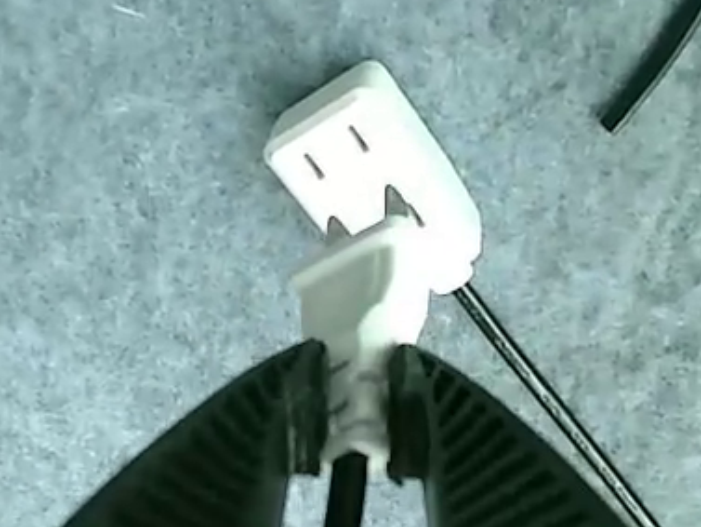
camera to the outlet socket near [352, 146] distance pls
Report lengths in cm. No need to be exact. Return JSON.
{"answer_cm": 18}
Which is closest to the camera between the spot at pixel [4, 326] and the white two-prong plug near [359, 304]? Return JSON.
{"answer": "white two-prong plug near [359, 304]"}
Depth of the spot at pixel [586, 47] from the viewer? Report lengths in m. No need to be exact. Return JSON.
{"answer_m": 0.18}
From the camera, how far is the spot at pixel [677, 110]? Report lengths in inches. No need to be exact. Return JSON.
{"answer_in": 7}
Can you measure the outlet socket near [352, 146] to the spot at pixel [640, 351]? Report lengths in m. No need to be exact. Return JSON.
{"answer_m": 0.10}
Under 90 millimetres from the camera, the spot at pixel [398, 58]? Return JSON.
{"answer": false}
